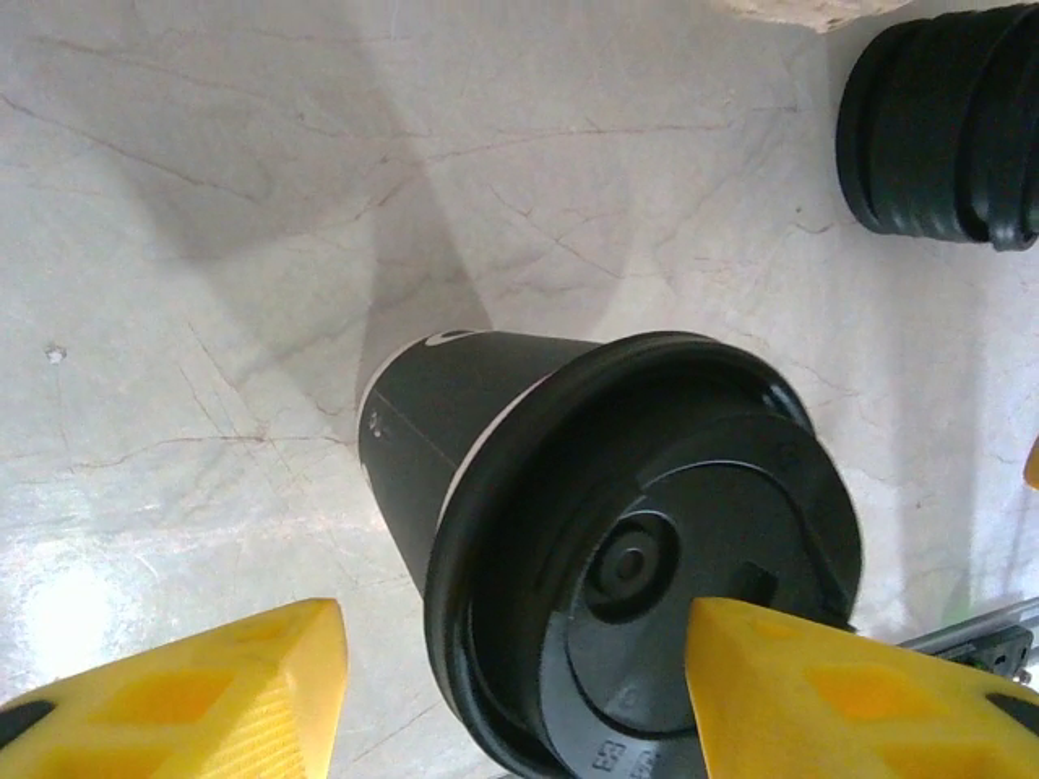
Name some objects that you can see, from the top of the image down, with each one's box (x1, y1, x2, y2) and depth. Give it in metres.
black cylindrical object: [836, 5, 1039, 250]; 0.237 m
black cylindrical object: [359, 333, 862, 777]; 0.094 m

